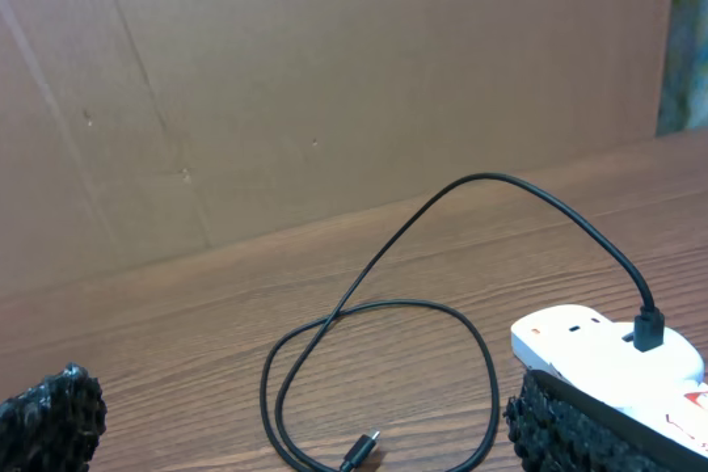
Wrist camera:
Q: Exercise: find the lateral displacement from the fingertips to the black plug seen at [648, 340]. Measure in inches.
A: 7.2 in to the right
Q: Along the approach direction, how far is the black plug seen at [648, 340] past the fingertips (inches)?
A: 4.5 in
